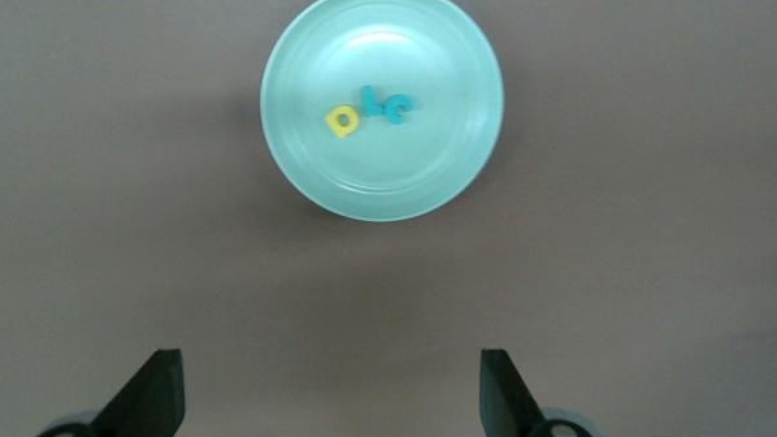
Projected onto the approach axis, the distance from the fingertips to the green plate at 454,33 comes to 10.3 inches.
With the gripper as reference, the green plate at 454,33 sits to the right.
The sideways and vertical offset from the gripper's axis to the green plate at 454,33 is 3.2 inches to the right and 6.0 inches up.
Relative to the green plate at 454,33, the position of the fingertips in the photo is lower.
